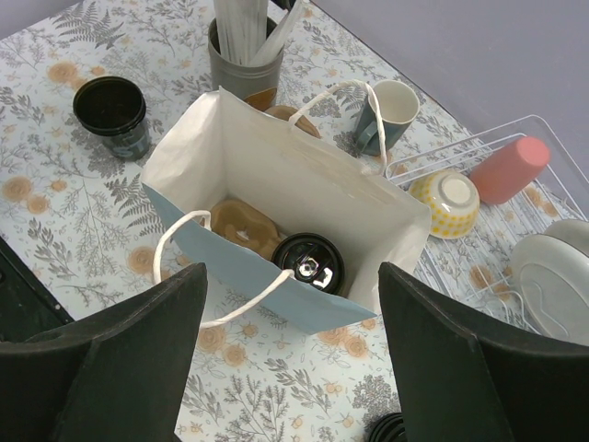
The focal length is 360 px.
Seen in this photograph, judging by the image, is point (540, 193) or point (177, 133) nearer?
point (177, 133)

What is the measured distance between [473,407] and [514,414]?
0.01 meters

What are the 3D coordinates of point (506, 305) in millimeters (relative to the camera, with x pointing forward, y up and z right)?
(575, -129, 340)

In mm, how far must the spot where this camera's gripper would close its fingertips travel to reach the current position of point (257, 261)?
136

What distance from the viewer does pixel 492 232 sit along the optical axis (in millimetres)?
619

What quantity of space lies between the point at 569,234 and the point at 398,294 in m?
0.48

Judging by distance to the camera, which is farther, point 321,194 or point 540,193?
point 540,193

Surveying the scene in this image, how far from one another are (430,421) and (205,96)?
29.7cm

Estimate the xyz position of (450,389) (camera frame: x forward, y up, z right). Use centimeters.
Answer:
(8.1, -3.7, 3.5)

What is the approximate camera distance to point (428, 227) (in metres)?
0.30

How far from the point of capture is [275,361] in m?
0.50

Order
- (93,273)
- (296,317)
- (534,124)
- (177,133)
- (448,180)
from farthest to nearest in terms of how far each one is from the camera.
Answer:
(534,124), (448,180), (93,273), (296,317), (177,133)

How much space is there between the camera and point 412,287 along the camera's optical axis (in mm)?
113

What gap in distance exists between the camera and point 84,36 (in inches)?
25.22

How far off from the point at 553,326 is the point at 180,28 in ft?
2.60

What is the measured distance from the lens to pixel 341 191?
35.5cm

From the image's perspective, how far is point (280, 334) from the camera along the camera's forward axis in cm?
51.0

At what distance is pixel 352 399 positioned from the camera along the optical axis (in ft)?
1.62

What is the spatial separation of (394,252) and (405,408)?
214 mm

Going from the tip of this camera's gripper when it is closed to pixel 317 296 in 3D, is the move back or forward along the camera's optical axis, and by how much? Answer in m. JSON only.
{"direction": "forward", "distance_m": 0.132}

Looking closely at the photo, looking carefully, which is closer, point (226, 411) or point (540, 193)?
point (226, 411)

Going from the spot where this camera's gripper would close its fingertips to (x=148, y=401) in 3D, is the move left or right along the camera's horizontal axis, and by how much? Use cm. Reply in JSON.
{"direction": "left", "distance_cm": 3.6}

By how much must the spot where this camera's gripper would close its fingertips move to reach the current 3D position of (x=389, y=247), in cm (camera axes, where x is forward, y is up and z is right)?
(19.6, -0.2, 9.2)

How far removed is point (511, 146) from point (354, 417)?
0.45m

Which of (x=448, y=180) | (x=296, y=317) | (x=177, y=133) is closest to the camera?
(x=177, y=133)

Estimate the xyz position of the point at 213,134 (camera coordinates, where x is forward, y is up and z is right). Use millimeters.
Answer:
(349, 87, -78)

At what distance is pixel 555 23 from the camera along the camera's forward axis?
511mm
